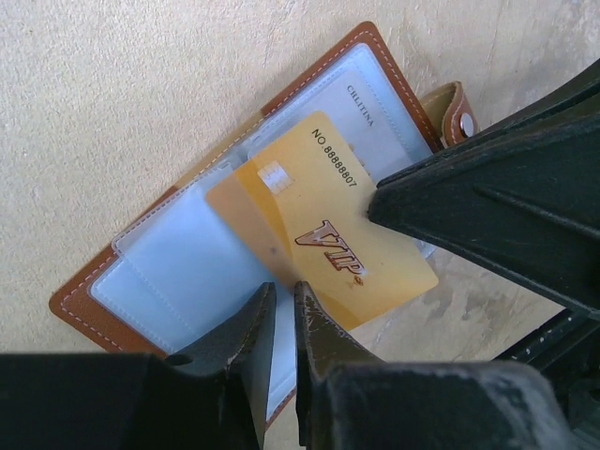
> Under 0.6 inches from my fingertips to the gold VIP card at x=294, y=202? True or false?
false
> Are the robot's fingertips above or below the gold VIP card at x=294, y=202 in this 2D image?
below
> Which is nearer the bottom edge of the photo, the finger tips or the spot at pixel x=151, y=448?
the spot at pixel x=151, y=448
